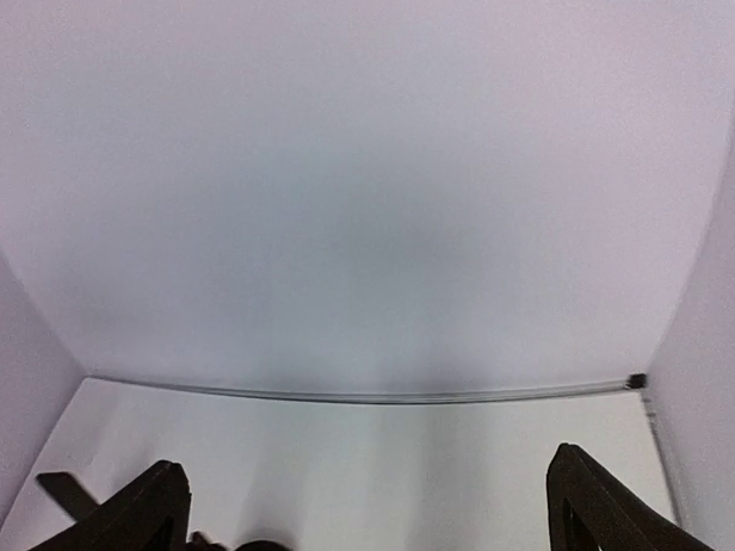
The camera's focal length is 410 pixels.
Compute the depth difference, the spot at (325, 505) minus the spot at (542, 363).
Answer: -0.089m
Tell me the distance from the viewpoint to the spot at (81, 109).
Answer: 0.394m
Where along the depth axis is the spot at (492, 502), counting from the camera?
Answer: 0.473m
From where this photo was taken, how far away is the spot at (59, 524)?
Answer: 0.471m
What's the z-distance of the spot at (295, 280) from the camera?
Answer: 0.535m
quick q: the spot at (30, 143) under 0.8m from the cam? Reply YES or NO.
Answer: YES
